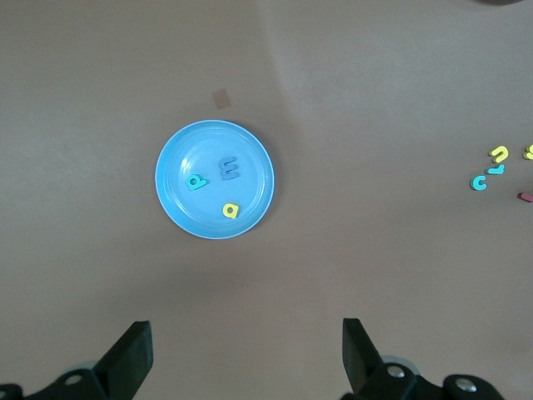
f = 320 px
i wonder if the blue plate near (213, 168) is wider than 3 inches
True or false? true
